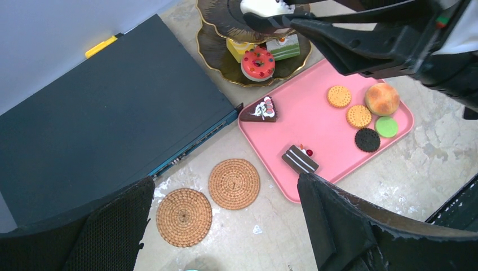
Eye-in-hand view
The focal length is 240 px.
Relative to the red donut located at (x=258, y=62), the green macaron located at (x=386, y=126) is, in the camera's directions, 255 mm right, 126 mm down and 0 mm forward.
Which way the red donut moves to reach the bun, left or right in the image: right.
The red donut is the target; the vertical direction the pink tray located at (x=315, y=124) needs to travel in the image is up.
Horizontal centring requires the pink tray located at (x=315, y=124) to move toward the left.
